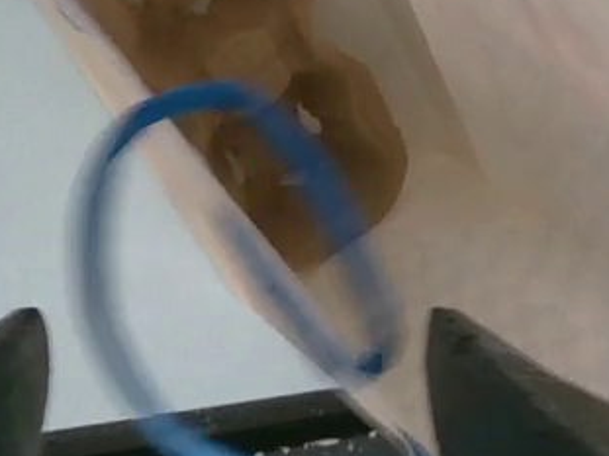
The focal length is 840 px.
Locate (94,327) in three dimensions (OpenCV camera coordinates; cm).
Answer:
(-11.4, 5.4, 44.9)

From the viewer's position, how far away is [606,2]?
0.792 ft

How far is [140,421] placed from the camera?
47.6 centimetres

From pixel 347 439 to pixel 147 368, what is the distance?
0.15 m

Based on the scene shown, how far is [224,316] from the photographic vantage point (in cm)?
48.4

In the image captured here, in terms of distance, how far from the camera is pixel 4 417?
4.52 inches

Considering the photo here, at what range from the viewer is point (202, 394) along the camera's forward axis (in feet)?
1.61

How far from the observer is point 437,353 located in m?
0.14

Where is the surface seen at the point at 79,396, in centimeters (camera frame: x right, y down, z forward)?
(-12.5, 9.3, 45.5)

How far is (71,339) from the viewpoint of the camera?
44.5 centimetres

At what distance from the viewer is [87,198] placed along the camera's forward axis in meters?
0.43

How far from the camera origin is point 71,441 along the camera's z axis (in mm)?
461

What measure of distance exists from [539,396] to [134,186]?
1.179ft

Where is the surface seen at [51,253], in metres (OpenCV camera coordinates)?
(-0.132, 0.013, 0.428)

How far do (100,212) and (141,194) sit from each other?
0.94 inches
